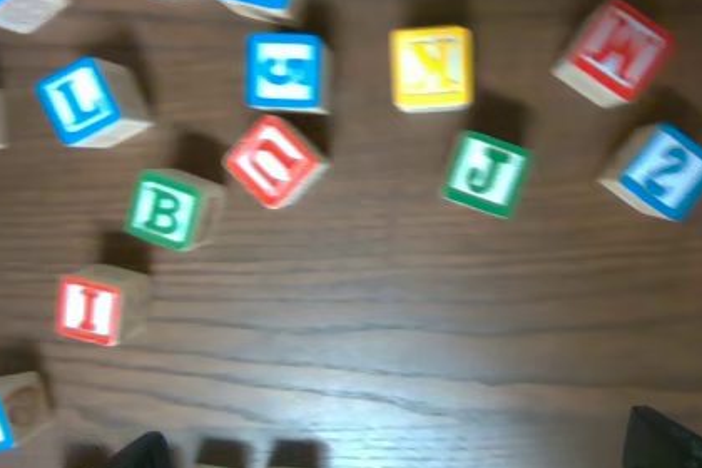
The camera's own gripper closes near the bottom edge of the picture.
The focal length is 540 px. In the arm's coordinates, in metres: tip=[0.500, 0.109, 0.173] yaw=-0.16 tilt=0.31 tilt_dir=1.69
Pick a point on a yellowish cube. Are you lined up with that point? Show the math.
Yellowish cube: pixel (433, 49)
Where the gripper would land: (415, 289)
Offset right in the image: about 0.007 m
Offset up in the image: about 0.106 m
Image right, in the arm's axes = (cos(yaw), sin(yaw)) = (cos(-0.16), sin(-0.16)) = (0.987, -0.159)
Image up, in the arm's axes = (-sin(yaw), cos(yaw)) = (0.159, 0.987)
Move = offset right * image right + offset up * image up = 0.007 * (0.987, -0.159) + 0.106 * (0.159, 0.987) = (0.024, 0.104) m
New position = tip + move = (0.500, 0.109) + (0.024, 0.104) = (0.524, 0.213) m
Distance to move = sqrt(0.024^2 + 0.104^2) = 0.107 m
Lined up (within 0.02 m)? 0.107 >= 0.02, so no
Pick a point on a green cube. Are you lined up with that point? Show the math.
Green cube: pixel (490, 161)
Where the gripper would land: (415, 289)
Offset right in the image: about 0.032 m
Offset up in the image: about 0.061 m
Image right, in the arm's axes = (cos(yaw), sin(yaw)) = (cos(-0.16), sin(-0.16)) = (0.987, -0.159)
Image up, in the arm's axes = (-sin(yaw), cos(yaw)) = (0.159, 0.987)
Move = offset right * image right + offset up * image up = 0.032 * (0.987, -0.159) + 0.061 * (0.159, 0.987) = (0.041, 0.055) m
New position = tip + move = (0.500, 0.109) + (0.041, 0.055) = (0.541, 0.164) m
Distance to move = sqrt(0.041^2 + 0.055^2) = 0.069 m
Lined up (within 0.02 m)? 0.069 >= 0.02, so no
